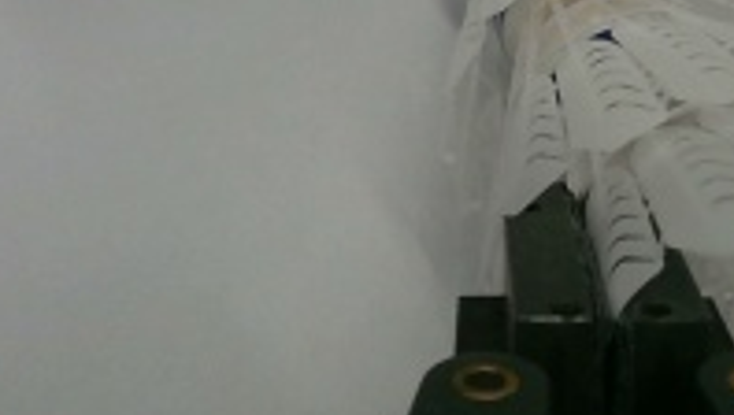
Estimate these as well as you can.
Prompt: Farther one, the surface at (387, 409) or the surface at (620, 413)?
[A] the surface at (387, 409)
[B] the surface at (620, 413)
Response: [A] the surface at (387, 409)

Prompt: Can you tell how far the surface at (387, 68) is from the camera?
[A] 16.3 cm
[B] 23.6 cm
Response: [A] 16.3 cm

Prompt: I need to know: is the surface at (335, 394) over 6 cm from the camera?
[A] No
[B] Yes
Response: [B] Yes

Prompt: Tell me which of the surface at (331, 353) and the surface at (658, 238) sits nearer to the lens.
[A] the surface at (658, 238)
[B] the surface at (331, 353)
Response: [A] the surface at (658, 238)

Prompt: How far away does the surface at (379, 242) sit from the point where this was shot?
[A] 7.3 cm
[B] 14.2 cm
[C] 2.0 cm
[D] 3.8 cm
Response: [B] 14.2 cm

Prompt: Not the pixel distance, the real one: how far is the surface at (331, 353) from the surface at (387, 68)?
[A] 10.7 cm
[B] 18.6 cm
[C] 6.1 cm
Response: [C] 6.1 cm

